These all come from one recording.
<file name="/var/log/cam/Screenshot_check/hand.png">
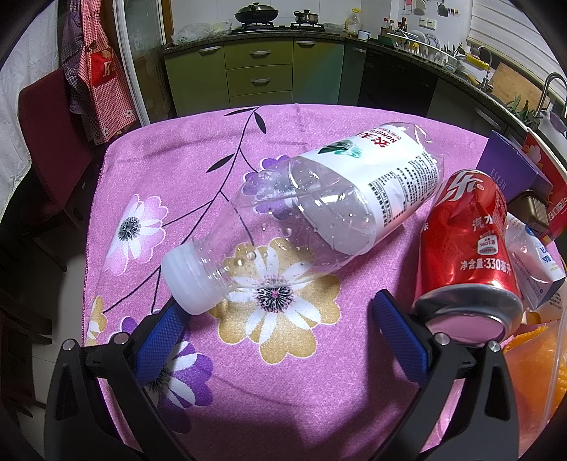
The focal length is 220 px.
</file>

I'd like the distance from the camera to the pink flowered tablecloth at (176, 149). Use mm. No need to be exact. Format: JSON {"value_mm": 186}
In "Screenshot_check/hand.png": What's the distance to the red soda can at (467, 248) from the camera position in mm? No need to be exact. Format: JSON {"value_mm": 72}
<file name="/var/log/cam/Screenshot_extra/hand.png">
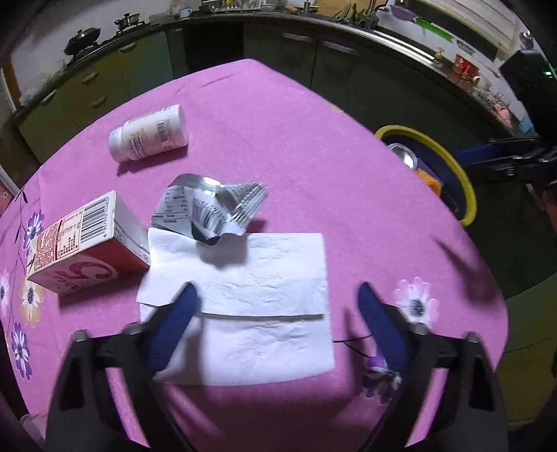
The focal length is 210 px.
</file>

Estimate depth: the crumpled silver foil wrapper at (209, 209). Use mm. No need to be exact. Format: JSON {"value_mm": 114}
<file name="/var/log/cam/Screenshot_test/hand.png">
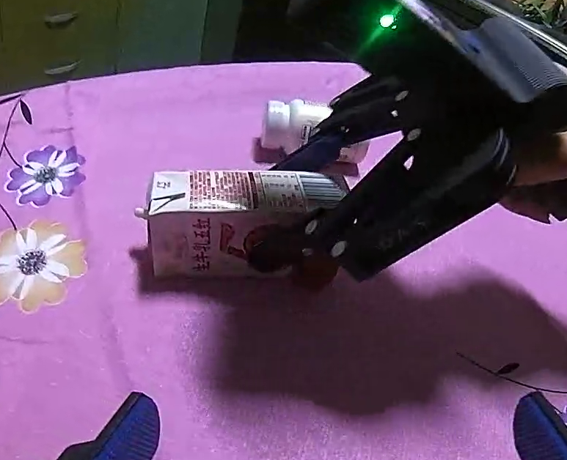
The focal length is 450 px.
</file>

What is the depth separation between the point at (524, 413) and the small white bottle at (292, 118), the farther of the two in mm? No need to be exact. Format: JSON {"value_mm": 251}
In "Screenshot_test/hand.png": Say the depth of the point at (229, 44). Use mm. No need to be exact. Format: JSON {"value_mm": 1723}
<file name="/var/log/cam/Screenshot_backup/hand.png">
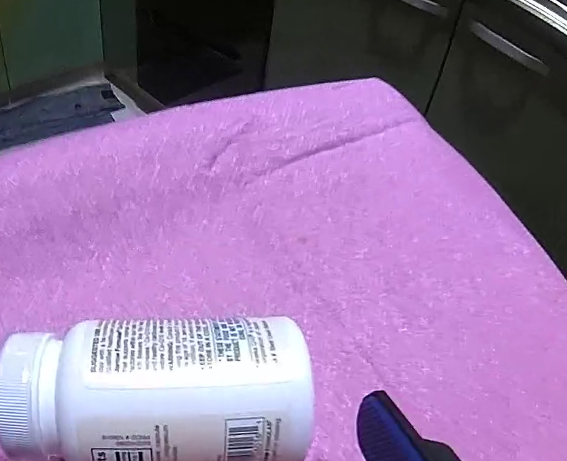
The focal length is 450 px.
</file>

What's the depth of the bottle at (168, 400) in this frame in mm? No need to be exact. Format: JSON {"value_mm": 97}
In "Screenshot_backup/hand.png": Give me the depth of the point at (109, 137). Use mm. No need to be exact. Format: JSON {"value_mm": 194}
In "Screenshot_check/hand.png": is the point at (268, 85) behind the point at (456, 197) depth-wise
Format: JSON {"value": true}
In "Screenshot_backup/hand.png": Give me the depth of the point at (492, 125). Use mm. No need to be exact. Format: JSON {"value_mm": 656}
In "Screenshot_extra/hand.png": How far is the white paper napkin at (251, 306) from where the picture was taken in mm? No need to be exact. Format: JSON {"value_mm": 118}
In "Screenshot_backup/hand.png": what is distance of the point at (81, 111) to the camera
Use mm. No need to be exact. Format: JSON {"value_mm": 1487}
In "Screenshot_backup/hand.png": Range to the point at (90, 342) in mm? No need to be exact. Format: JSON {"value_mm": 103}
